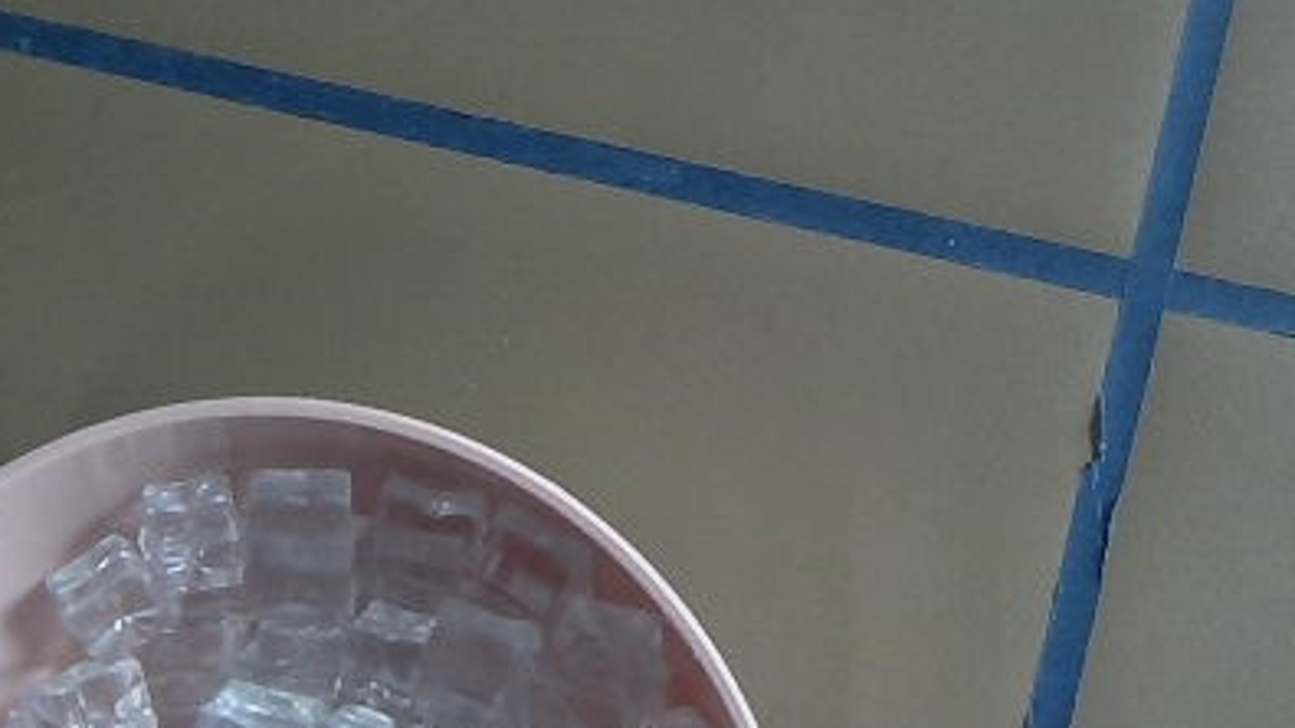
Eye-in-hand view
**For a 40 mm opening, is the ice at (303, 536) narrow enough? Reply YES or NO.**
YES

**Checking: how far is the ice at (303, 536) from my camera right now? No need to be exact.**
The ice at (303, 536) appears at a camera distance of 0.33 m.

